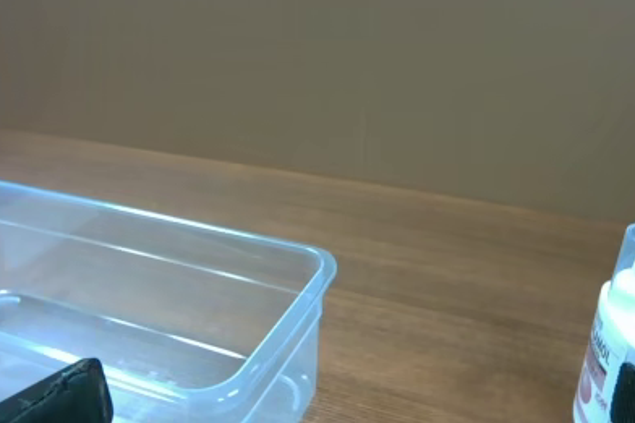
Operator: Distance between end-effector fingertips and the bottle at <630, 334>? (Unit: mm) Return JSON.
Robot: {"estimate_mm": 218}
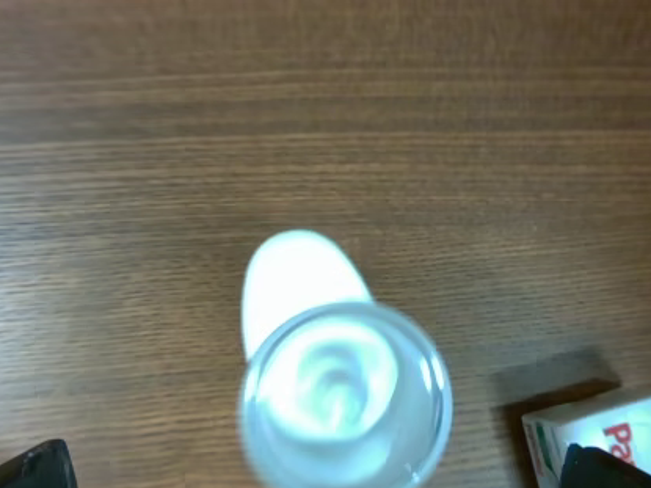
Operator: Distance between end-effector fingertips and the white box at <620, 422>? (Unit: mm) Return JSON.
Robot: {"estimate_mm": 149}
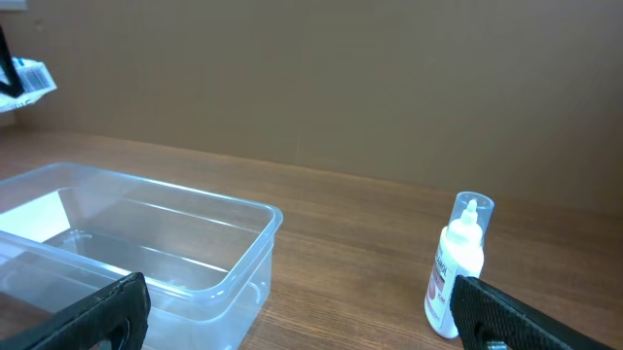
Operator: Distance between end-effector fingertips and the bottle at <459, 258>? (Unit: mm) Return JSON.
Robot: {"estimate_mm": 217}
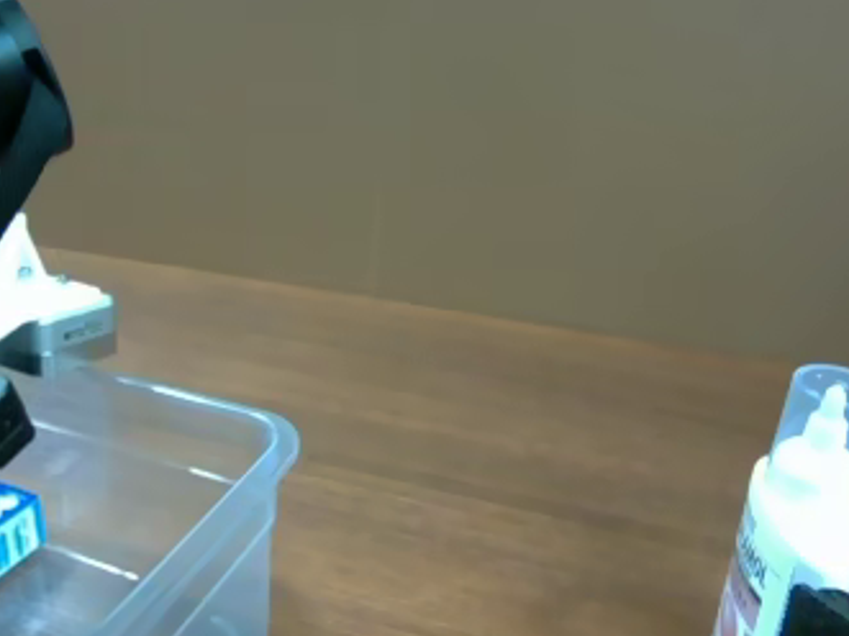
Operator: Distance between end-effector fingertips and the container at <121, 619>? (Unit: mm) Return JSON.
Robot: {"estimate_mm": 149}
